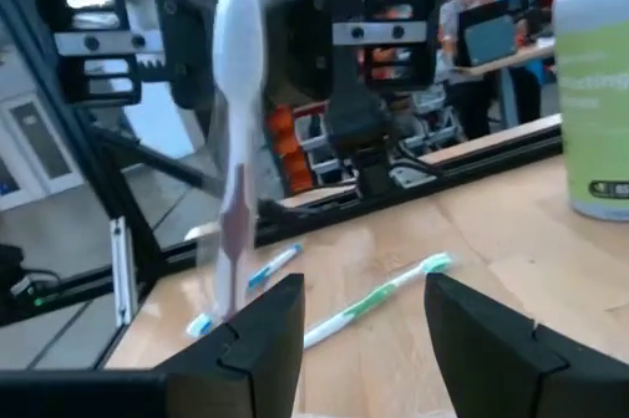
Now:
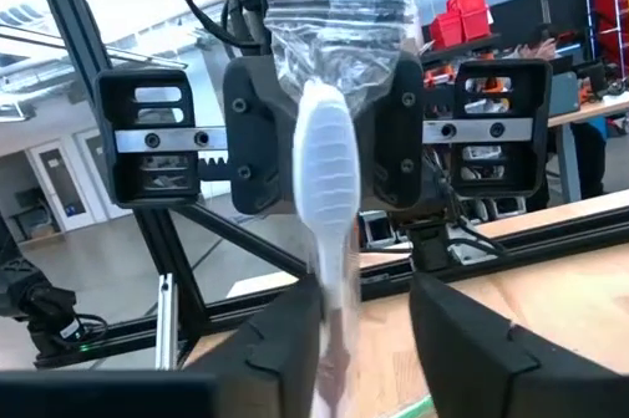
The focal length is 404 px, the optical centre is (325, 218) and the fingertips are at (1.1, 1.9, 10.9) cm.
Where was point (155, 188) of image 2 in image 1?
[99, 92]
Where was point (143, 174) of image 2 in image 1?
[87, 79]
